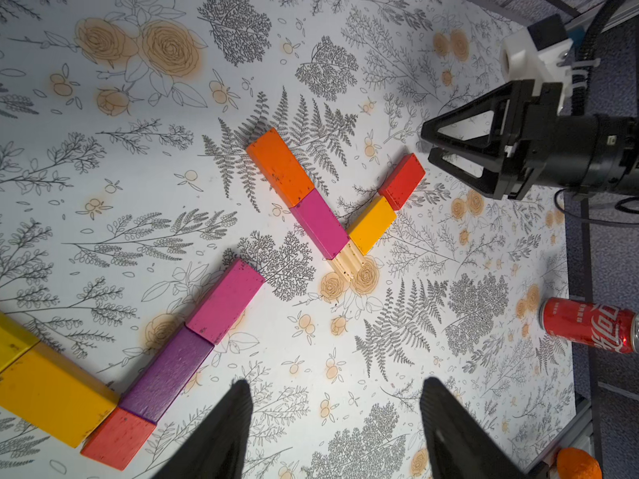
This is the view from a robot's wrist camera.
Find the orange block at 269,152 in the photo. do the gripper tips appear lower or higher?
lower

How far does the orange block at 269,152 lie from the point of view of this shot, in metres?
0.231

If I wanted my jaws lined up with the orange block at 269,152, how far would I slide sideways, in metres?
left by 0.054

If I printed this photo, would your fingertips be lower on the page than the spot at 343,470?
no

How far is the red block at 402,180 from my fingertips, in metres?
0.251

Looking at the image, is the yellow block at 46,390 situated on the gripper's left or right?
left

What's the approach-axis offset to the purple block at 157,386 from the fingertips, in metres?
0.064

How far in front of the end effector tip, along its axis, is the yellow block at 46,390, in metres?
0.045

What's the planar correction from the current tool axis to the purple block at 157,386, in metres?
left by 0.125, down by 0.087

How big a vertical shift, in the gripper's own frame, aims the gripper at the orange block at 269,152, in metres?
up by 0.045

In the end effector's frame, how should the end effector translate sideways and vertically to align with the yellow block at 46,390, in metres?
left by 0.175, down by 0.063

